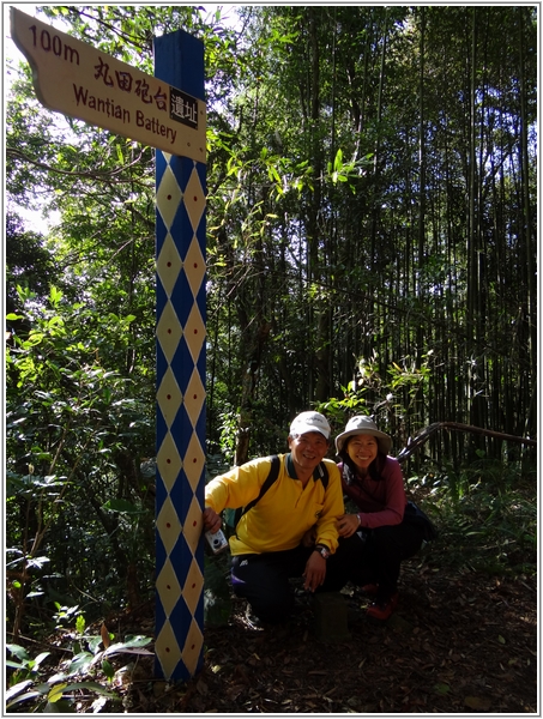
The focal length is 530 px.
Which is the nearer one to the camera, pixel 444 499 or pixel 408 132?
pixel 444 499

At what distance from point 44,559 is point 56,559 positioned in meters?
2.44

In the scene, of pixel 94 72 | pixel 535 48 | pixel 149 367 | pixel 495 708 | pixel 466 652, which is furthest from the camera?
pixel 535 48

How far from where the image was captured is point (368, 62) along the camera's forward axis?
21.3ft

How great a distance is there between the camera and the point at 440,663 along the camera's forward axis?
2.15 metres

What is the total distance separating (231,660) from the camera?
211cm

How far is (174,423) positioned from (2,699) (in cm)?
93

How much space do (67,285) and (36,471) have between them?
3.31 meters

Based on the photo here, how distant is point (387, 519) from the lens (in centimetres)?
249

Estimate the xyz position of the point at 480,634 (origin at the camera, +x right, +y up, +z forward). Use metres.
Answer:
(0.94, -1.24, 2.40)

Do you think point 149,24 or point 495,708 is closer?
point 495,708

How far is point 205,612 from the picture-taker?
7.63 feet

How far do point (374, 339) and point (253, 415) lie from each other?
81.4 inches

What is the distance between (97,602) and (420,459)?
3.79 meters

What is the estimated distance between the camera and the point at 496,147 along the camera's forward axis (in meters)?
6.49

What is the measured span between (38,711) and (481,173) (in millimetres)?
6594

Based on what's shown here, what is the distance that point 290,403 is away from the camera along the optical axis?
23.4 ft

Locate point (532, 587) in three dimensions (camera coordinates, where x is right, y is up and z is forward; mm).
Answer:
(1406, -1228, 2873)

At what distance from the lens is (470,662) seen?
2.17m

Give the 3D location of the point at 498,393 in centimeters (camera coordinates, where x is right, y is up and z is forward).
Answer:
(280, -42, 659)

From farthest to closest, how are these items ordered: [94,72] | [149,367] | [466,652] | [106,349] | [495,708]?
1. [149,367]
2. [106,349]
3. [466,652]
4. [495,708]
5. [94,72]

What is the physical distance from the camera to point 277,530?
2.41 meters

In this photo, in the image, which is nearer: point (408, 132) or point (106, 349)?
point (106, 349)
